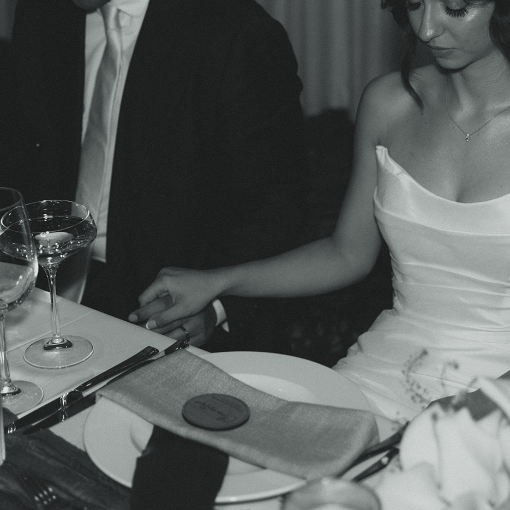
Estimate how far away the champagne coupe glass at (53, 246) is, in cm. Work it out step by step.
Edge pixels: (61, 200), (58, 368)
True span across the view ≈ 26.1 cm
Span in pixels = √((61 - 58)² + (368 - 200)²) = 168 px
Focal length ≈ 1000 px
Distance from the camera = focal length × true span / span in pixels = 1000 × 26.1 / 168 = 155.4 cm
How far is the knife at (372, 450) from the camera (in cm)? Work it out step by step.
Edge pixels: (337, 475), (403, 433)
True span across the view ≈ 9.0 cm
Span in pixels = √((403 - 337)² + (475 - 433)²) = 78 px
Distance from the camera = focal length × true span / span in pixels = 1000 × 9.0 / 78 = 115.4 cm
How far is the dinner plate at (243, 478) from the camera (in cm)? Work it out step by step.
Edge pixels: (89, 414), (369, 414)
True span across the view ≈ 34.4 cm
Span in pixels = 369 - 89 = 280 px
Distance from the camera = focal length × true span / span in pixels = 1000 × 34.4 / 280 = 122.9 cm
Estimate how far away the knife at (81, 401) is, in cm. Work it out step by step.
Edge pixels: (21, 431), (181, 341)
True span across the view ≈ 23.6 cm
Span in pixels = √((181 - 21)² + (431 - 341)²) = 184 px
Distance from the camera = focal length × true span / span in pixels = 1000 × 23.6 / 184 = 128.3 cm
